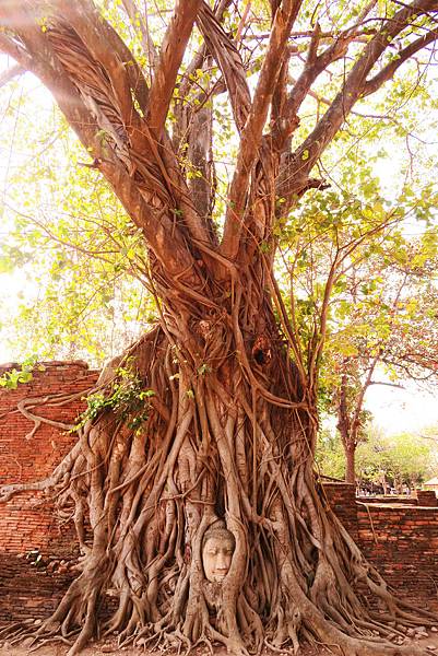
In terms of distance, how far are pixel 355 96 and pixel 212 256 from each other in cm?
216

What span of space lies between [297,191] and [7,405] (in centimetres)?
384

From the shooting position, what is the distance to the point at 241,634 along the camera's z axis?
11.8 ft

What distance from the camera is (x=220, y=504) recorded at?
4422 mm

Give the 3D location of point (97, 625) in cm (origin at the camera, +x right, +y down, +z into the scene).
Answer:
(-94, 231, 381)

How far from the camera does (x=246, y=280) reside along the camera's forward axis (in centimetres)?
463

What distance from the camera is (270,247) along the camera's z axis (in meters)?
4.53

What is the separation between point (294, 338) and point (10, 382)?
2.77 meters

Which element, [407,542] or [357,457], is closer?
[407,542]

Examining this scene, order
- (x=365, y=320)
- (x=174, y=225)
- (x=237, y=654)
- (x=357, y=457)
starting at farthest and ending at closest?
1. (x=357, y=457)
2. (x=365, y=320)
3. (x=174, y=225)
4. (x=237, y=654)

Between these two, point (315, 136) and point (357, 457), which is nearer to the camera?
point (315, 136)

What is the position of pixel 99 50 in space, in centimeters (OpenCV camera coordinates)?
(-78, -182, 323)

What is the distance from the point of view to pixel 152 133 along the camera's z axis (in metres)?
3.82

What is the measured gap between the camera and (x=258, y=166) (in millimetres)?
4355

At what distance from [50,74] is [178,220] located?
56.5 inches

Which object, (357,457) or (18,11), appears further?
(357,457)

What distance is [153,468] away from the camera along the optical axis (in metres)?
4.65

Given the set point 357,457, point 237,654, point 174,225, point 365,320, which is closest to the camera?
point 237,654

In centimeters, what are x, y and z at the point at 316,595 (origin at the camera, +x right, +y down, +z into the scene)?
(75, 206, 379)

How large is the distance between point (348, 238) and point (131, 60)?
4001 millimetres

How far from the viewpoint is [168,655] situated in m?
3.39

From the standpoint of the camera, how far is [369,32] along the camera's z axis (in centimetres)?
454

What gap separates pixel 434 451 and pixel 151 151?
2079cm
